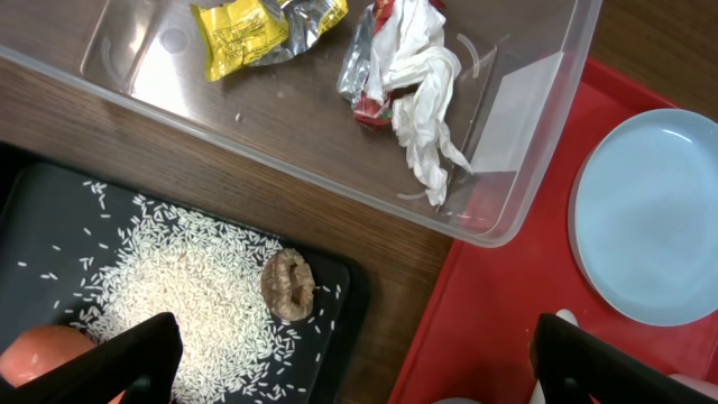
Input: the depth at the light blue bowl at [644, 198]? I need it in mm.
Output: 324 mm
Input: How far should you strafe to line up with the light blue bowl at [644, 198]? I need it in mm.
Output: 257 mm right
